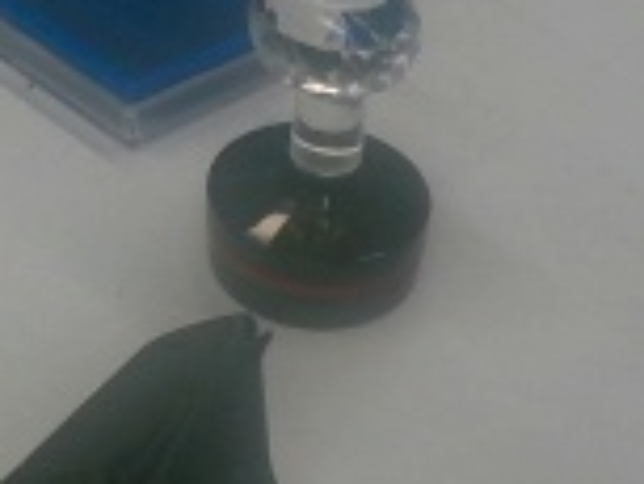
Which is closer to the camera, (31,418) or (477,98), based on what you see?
(31,418)

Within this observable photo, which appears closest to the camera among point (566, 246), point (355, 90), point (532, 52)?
point (355, 90)

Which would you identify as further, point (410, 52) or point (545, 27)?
point (545, 27)

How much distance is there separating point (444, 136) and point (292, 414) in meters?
0.12

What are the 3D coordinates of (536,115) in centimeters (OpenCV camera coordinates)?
(7.0, -4.2, 29.8)

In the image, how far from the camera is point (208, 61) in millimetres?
273

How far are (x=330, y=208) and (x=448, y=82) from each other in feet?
0.35

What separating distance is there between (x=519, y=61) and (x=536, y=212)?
8.0 centimetres

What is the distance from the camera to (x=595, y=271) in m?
0.25

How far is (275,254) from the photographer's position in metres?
0.21

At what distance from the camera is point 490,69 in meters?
0.31

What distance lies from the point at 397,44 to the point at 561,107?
0.413 ft

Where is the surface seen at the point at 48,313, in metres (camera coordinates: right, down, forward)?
(-0.059, 0.017, 0.220)

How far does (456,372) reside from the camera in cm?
21.6

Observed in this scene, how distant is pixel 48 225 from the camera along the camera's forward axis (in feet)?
0.79

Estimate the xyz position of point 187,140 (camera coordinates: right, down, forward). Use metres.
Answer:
(-0.035, -0.027, 0.269)

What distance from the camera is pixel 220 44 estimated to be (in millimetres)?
281

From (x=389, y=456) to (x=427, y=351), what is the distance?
3.2 centimetres

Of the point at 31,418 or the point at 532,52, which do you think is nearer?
the point at 31,418

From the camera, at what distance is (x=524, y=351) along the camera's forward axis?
0.22m

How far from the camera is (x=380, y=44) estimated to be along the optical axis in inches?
7.64

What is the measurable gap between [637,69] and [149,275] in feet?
0.64

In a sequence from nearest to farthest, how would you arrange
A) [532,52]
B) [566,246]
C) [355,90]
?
[355,90]
[566,246]
[532,52]
